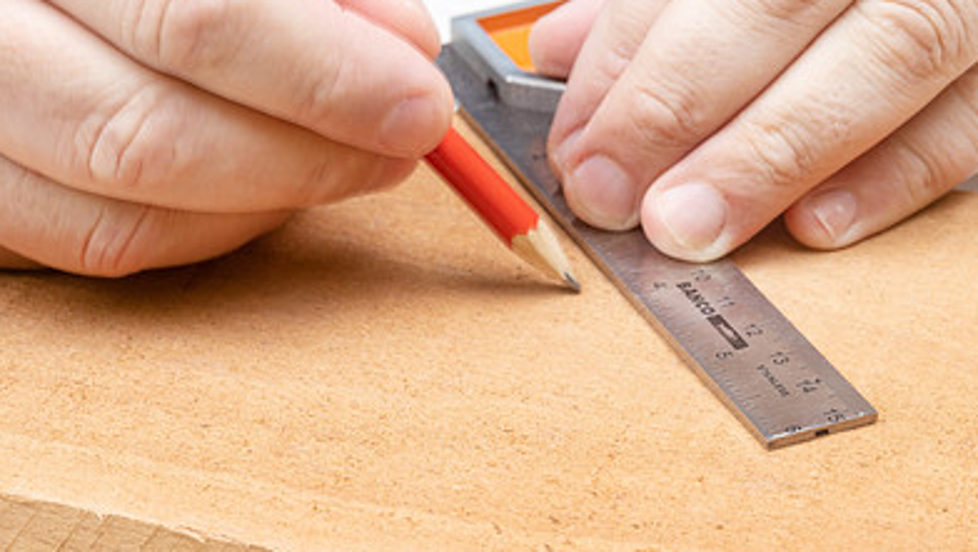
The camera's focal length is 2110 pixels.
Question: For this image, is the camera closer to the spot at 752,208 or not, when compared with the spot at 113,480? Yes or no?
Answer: no

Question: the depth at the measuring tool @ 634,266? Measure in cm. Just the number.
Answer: 47.2

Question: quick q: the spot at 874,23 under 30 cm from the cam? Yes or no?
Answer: no

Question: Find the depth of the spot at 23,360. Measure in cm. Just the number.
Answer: 43.6

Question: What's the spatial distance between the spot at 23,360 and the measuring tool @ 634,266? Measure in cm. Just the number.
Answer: 13.4

